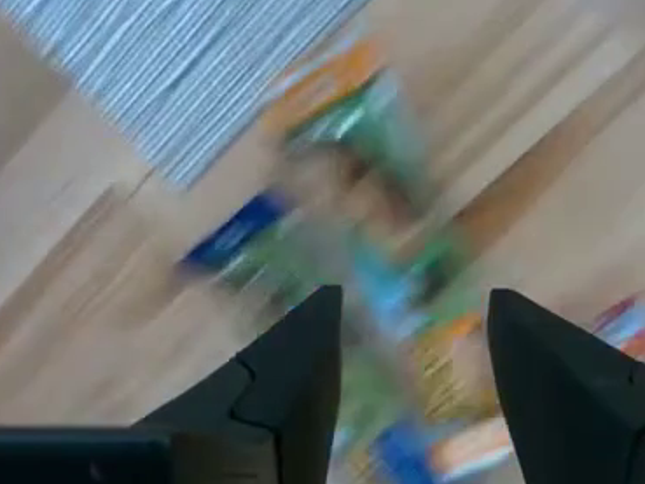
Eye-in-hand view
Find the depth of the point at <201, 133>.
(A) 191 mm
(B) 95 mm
(A) 191 mm

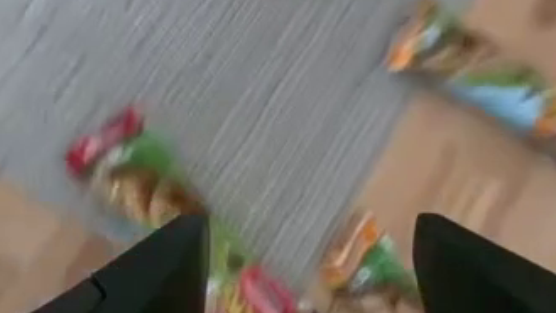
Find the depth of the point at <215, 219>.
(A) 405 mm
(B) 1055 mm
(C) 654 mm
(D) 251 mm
(D) 251 mm

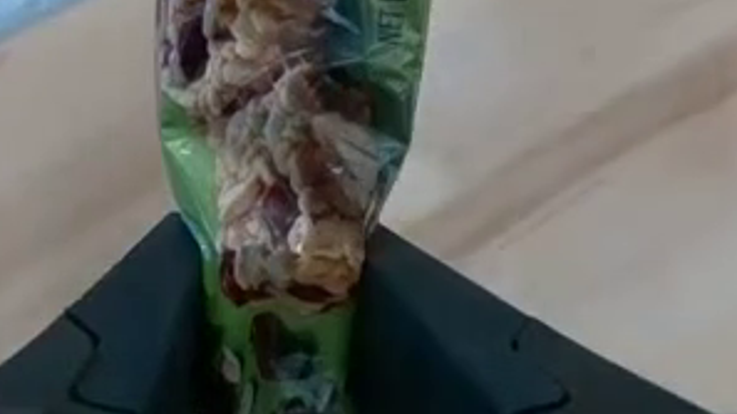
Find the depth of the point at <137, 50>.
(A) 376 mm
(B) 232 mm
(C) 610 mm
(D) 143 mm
(D) 143 mm

